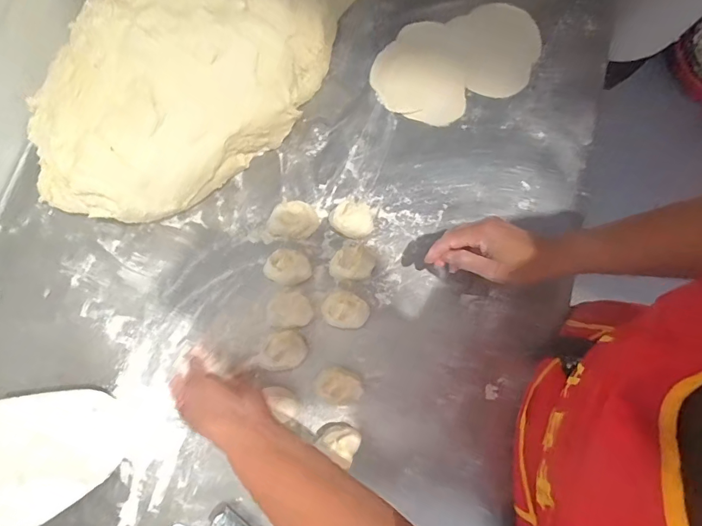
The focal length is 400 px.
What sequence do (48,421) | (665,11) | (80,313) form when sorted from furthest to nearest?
(665,11) → (80,313) → (48,421)

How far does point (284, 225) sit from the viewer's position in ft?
1.729

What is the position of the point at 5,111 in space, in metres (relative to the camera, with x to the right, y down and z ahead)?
(-0.505, -0.221, 0.589)

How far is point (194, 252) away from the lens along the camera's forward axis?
0.546 m

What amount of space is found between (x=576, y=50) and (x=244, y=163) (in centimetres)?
52.5

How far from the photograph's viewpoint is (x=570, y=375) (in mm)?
365

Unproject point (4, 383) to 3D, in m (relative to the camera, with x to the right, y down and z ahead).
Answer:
(-0.434, 0.150, 0.504)

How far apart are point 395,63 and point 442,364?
0.429m

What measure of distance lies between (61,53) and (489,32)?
1.912ft

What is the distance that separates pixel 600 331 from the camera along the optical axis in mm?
430

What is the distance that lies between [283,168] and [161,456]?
1.322 ft

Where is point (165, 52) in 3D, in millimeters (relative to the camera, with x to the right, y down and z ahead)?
(-217, -246, 471)

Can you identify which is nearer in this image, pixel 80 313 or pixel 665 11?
pixel 80 313

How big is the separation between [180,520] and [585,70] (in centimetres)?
82.8

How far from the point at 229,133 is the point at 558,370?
0.461m

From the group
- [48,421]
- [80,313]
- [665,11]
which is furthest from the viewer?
[665,11]

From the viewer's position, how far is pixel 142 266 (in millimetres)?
542

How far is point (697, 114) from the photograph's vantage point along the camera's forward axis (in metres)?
1.290

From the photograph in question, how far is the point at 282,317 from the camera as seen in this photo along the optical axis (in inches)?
19.80

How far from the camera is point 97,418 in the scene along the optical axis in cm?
48.2

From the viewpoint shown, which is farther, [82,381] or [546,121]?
[546,121]

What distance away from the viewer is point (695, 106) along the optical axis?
1.281 m

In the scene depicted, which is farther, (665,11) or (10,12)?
(665,11)
